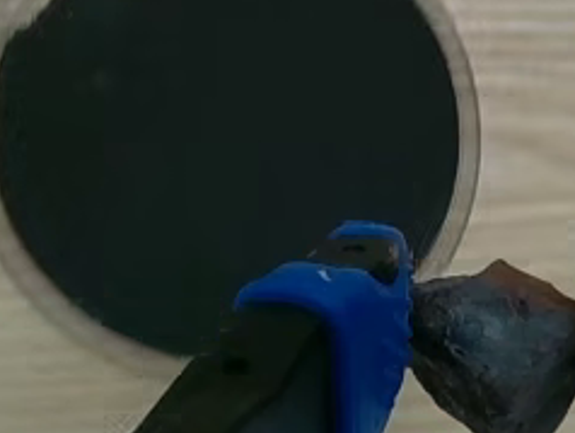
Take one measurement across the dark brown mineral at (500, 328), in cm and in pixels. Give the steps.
Real span ≈ 2.5 cm
Endpoints: (456, 418), (528, 273)
Apparent span = sqrt((528 - 456)^2 + (418 - 273)^2) = 162 px
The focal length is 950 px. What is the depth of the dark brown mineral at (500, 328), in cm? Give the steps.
Distance from the camera = focal length * real span / apparent span = 950 * 2.5 / 162 = 14.7 cm
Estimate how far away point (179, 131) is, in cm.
17.5
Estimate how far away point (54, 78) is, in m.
0.170
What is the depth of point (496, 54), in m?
0.183
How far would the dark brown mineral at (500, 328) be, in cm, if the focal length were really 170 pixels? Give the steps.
Distance from the camera = focal length * real span / apparent span = 170 * 2.5 / 162 = 2.6 cm
